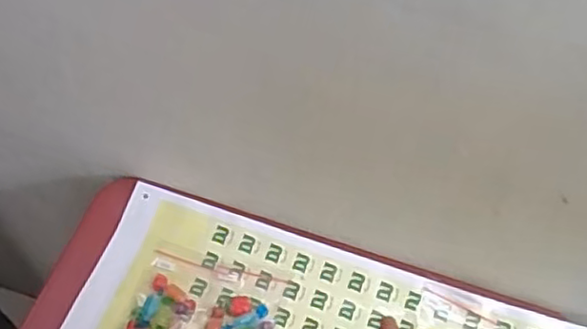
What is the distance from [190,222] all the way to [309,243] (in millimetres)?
130

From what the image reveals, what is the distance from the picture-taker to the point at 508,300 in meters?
0.64

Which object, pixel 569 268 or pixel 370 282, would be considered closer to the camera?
pixel 569 268

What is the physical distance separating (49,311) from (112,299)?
6.1 cm

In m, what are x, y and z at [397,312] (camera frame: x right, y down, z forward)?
(0.106, 0.150, 0.656)

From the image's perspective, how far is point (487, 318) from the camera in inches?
25.63

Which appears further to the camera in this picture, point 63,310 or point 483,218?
point 63,310

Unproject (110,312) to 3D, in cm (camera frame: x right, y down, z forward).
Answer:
(-18.4, 14.8, 64.6)

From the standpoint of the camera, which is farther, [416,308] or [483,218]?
[416,308]

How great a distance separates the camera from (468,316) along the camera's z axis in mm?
652

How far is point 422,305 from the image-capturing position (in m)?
0.66

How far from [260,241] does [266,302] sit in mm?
65

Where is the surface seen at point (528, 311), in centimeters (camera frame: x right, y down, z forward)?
(23.5, 14.8, 64.9)

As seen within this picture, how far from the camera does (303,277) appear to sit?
672 millimetres

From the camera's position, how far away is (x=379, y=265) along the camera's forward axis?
671 mm

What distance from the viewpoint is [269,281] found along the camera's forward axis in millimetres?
670

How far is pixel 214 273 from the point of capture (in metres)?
0.68

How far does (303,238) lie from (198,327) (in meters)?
0.14

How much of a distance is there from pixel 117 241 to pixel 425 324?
331 mm

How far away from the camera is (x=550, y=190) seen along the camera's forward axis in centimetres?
49.7

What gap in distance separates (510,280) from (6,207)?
0.69m
